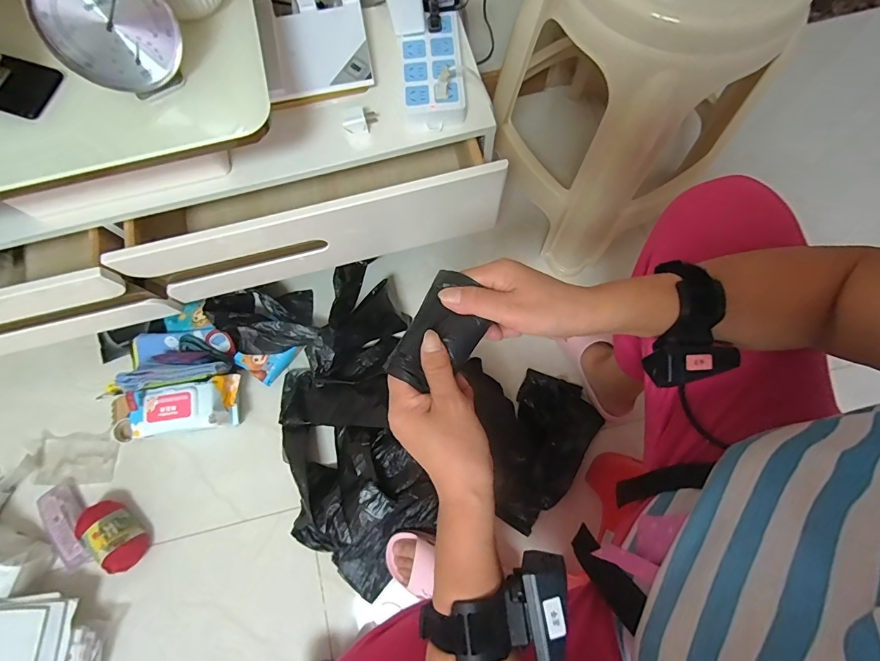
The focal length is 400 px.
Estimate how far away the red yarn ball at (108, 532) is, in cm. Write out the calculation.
Opposite edges: (87, 507), (135, 565)
Actual span ≈ 13.5 cm
Span in pixels = √((135 − 87)² + (565 − 507)²) = 75 px
Depth = focal length × actual span / span in pixels = 400 × 13.5 / 75 = 72.0 cm
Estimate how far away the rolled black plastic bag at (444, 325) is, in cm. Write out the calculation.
Opposite edges: (472, 278), (410, 386)
Actual span ≈ 9.7 cm
Span in pixels = √((472 − 410)² + (386 − 278)²) = 125 px
Depth = focal length × actual span / span in pixels = 400 × 9.7 / 125 = 31.0 cm
